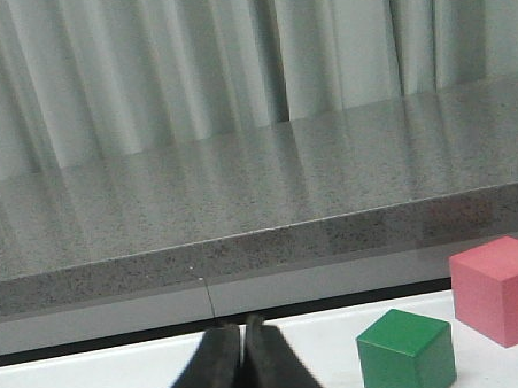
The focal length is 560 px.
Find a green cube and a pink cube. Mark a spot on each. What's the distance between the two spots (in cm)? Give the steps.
Green cube: at (406, 359), depth ≈ 38.7 cm
Pink cube: at (509, 289), depth ≈ 43.2 cm
Gap in the image plane ≈ 10.1 cm
Depth gap = 43.2 - 38.7 = 4.5 cm
Distance = √(gap in the image plane² + depth gap²) = √(10.1² + 4.5²) = 11.1 cm
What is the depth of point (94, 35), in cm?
109.8
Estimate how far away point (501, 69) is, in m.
1.12
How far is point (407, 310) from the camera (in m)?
0.53
